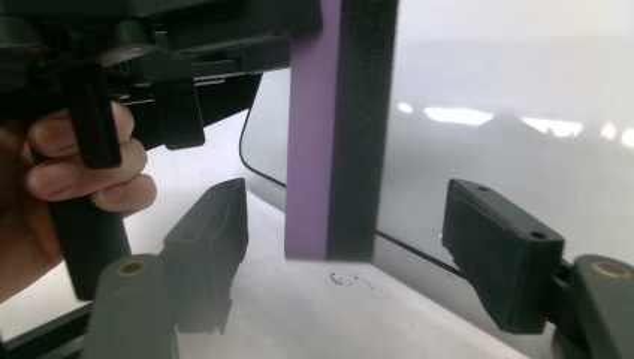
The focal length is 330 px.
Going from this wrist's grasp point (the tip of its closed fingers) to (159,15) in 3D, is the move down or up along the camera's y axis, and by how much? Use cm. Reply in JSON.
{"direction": "up", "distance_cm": 4.1}

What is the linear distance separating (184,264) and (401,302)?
145 mm

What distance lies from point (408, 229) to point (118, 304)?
158 mm

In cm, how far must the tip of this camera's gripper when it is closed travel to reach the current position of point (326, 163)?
4.2

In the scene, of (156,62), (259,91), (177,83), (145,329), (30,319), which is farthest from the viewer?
(259,91)

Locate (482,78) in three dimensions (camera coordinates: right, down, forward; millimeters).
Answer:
(94, -57, 181)

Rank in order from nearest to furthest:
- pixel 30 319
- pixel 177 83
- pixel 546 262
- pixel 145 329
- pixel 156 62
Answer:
pixel 145 329, pixel 546 262, pixel 156 62, pixel 177 83, pixel 30 319

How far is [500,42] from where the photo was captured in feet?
0.584

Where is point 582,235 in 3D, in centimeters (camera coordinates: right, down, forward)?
(11.7, 2.4, 14.1)

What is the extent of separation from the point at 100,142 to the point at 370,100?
0.212 feet

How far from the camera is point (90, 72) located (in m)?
0.074

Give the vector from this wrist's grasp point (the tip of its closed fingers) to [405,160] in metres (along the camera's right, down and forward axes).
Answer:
(0.047, -0.020, 0.091)

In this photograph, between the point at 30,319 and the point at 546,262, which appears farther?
the point at 30,319

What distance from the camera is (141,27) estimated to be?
6.4cm

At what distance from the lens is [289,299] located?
0.688ft

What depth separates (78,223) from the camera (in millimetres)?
131

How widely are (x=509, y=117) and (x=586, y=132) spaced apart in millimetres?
33

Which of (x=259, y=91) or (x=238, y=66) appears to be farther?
(x=259, y=91)

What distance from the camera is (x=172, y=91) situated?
0.147m

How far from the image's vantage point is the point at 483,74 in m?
0.181

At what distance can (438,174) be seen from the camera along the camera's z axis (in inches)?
7.38

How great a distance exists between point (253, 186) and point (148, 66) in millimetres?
217

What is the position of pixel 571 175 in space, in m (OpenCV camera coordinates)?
(0.117, -0.002, 0.147)

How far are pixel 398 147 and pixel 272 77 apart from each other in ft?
0.537

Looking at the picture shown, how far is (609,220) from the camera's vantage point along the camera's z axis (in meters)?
0.136

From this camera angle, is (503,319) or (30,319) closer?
(503,319)

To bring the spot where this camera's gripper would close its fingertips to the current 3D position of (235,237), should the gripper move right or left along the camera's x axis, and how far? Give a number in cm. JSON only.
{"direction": "left", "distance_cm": 3.7}
